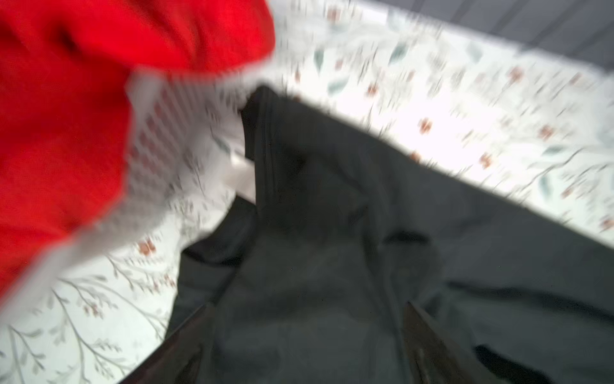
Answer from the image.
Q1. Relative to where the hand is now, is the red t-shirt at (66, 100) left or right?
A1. left

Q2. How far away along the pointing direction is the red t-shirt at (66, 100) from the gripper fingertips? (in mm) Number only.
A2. 23

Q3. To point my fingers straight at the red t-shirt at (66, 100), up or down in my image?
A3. up

